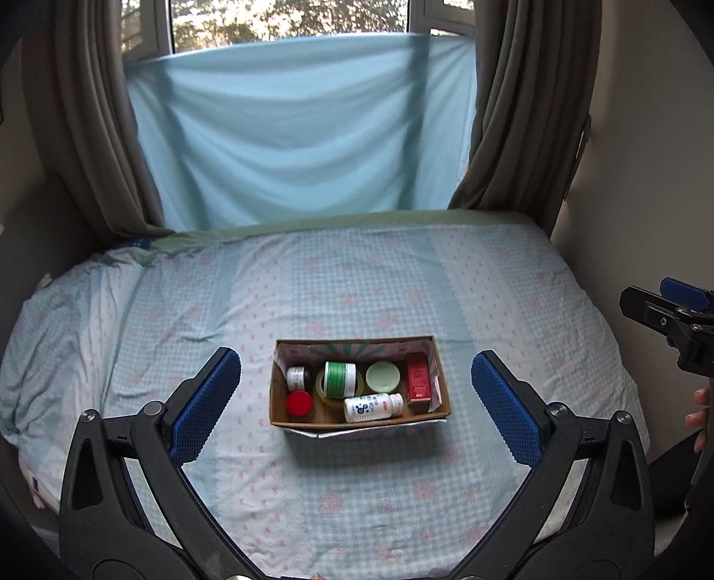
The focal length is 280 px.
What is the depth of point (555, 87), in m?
0.58
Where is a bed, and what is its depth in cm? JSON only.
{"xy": [513, 312], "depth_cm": 64.7}
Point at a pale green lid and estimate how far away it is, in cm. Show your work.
Position in the image: (382, 375)
Opposite edges: (365, 376), (400, 377)
Apparent size = √((400 − 365)² + (377 − 376)²) = 35 px
Real size ≈ 6.8 cm
Distance = focal length × real size ÷ apparent size = 280 × 6.8 ÷ 35 = 54.4 cm
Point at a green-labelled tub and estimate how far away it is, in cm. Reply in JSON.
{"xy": [340, 379], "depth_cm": 45.8}
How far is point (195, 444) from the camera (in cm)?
6.8
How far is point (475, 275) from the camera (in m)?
0.73
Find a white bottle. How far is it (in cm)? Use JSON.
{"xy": [373, 407], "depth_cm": 44.0}
